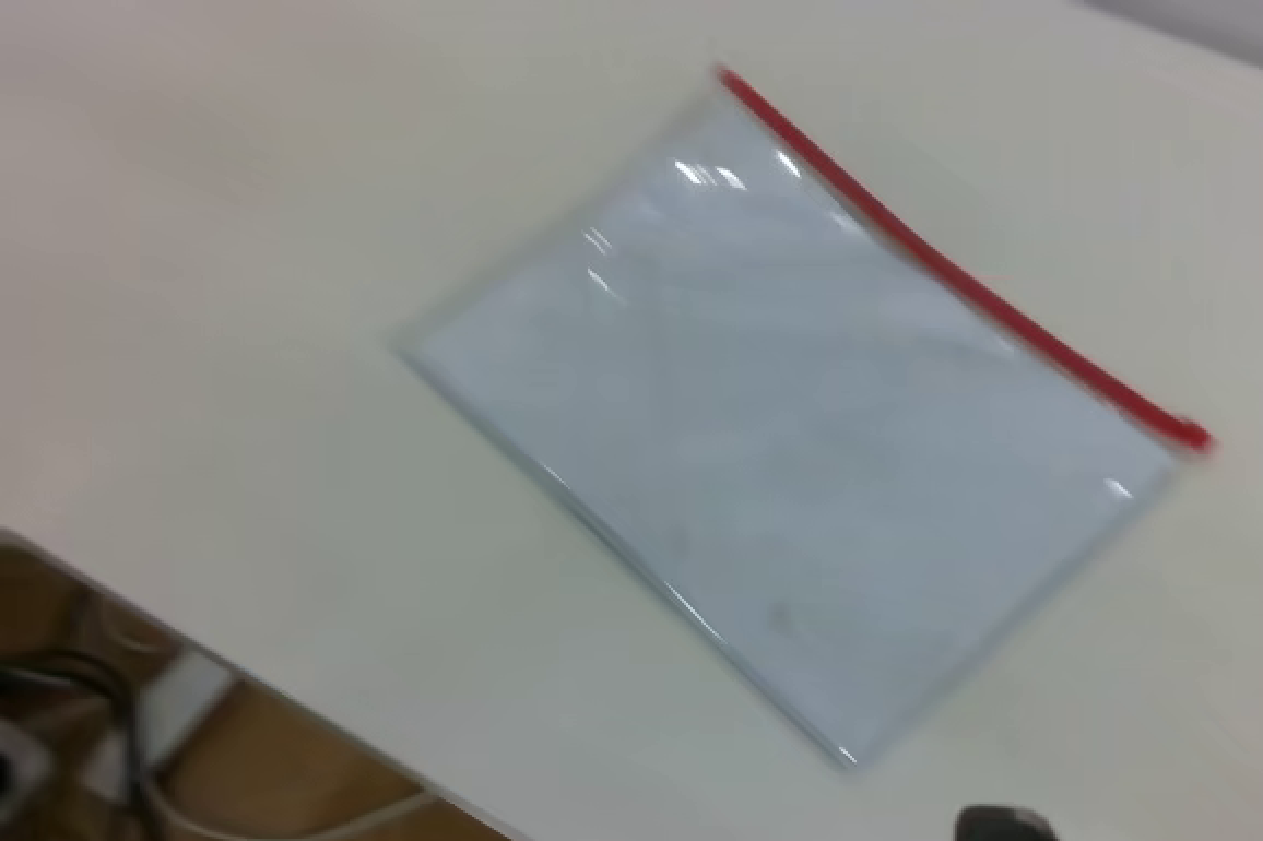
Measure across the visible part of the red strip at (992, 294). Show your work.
Real span ≈ 29.5 cm
Edges: (750, 111), (1199, 451)
Span in pixels = √((1199 - 750)² + (451 - 111)²) = 563 px
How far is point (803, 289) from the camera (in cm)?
66.2
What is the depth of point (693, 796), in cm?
53.5
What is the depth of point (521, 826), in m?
0.531
